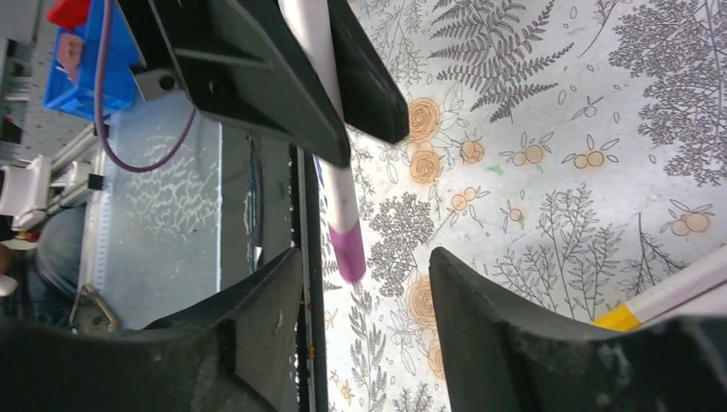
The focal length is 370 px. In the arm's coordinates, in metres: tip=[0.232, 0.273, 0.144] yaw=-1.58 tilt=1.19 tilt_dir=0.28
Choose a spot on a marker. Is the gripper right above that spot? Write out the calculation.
Marker: at (703, 276)
Where the gripper would land: (482, 270)
Gap right in the image ~ 0.117 m
Gap up in the image ~ -0.008 m
Image right, in the arm's axes = (cos(yaw), sin(yaw)) = (cos(-1.58), sin(-1.58)) = (-0.009, -1.000)
Image up, in the arm's axes = (-sin(yaw), cos(yaw)) = (1.000, -0.009)
Move = gap right * image right + gap up * image up = 0.117 * (-0.009, -1.000) + (-0.008) * (1.000, -0.009) = (-0.009, -0.117) m
Goal = tip + move = (0.232, 0.273) + (-0.009, -0.117) = (0.223, 0.156) m
Length of the move = sqrt((-0.009)**2 + (-0.117)**2) = 0.117 m
Lined up (within 0.02 m)? 0.117 >= 0.02, so no
